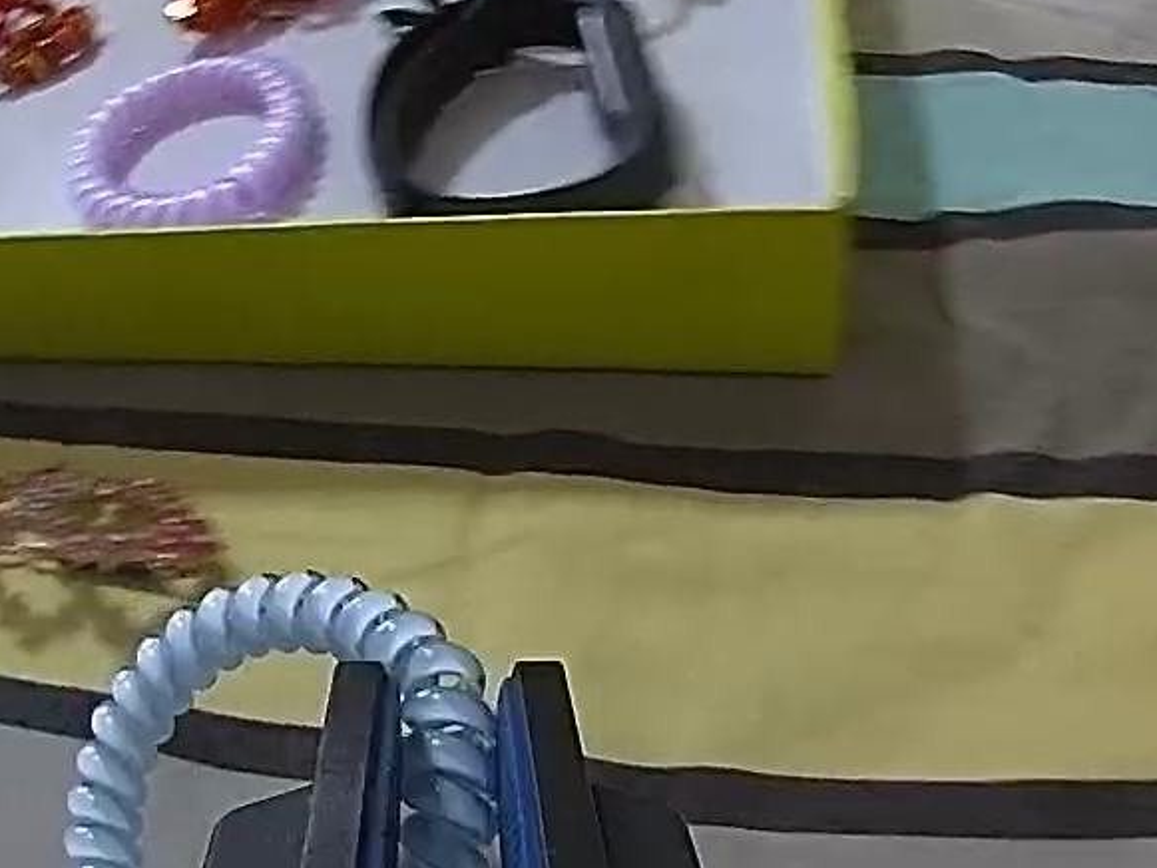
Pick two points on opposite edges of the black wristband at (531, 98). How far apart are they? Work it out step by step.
True span ≈ 5.3 cm
Endpoints: (368, 102), (659, 96)
Span in pixels = sqrt((659 - 368)^2 + (102 - 96)^2) = 291 px
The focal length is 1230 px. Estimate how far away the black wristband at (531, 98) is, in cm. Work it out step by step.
Depth = focal length * true span / span in pixels = 1230 * 5.3 / 291 = 22.4 cm
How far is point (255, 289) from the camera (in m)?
0.188
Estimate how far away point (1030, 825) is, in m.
0.133
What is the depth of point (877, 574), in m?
0.160
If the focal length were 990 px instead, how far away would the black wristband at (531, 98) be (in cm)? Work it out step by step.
Depth = focal length * true span / span in pixels = 990 * 5.3 / 291 = 18.0 cm
